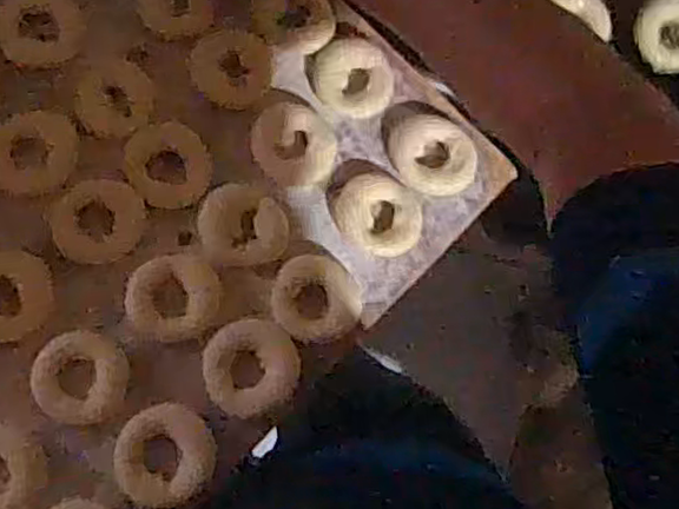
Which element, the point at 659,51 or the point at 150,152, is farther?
the point at 659,51

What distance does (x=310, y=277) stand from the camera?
614mm

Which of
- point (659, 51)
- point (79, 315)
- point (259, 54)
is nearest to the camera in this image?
point (79, 315)

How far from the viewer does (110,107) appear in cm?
60.5

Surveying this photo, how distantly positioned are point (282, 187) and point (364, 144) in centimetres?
8.1

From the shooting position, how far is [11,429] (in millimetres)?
565

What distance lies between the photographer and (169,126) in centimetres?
61.4

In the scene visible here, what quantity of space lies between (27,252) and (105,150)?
0.10 meters

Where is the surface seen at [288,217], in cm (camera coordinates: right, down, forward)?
(-4.3, -3.0, 61.7)

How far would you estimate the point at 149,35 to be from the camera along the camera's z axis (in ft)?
2.04

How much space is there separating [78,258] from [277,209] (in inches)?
6.24

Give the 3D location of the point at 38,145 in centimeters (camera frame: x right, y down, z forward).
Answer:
(-23.7, -8.5, 59.0)

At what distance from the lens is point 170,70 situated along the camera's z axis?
0.62 metres

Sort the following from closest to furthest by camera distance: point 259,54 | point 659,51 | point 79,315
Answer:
point 79,315 → point 259,54 → point 659,51

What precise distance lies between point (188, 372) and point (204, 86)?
0.23 metres

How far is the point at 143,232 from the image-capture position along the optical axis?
0.60 m

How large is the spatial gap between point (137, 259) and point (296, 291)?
126 mm

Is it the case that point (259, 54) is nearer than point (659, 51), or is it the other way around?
point (259, 54)

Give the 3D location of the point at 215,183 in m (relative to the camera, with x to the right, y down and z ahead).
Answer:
(-0.101, -0.057, 0.615)

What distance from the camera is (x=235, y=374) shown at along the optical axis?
59.6cm

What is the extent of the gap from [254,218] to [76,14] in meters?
0.22

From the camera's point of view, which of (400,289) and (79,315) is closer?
(79,315)

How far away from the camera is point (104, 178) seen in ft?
1.96
